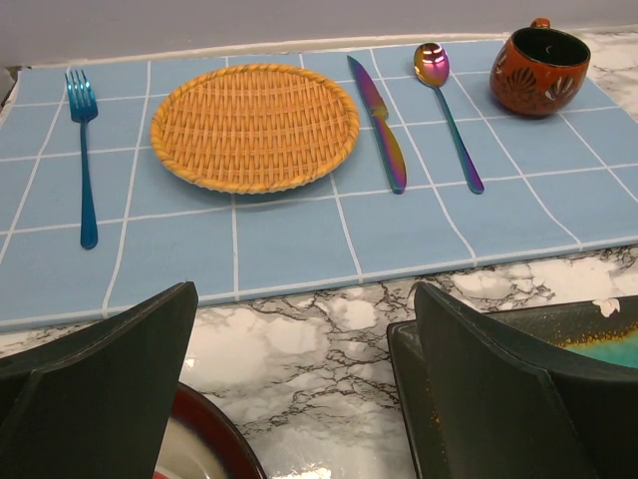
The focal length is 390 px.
What distance is pixel <495, 206> from the camera at (mm)? -> 311
What is the depth value of pixel <261, 273> (mm)? -> 267
Report the point-to-point distance between pixel <548, 347> and the teal plate at pixel <587, 339>. In mm, please. -> 180
what depth is pixel <481, 141> at
In mm, please. -> 361
please estimate depth for the teal plate at pixel <587, 339>
In mm, please. -> 225
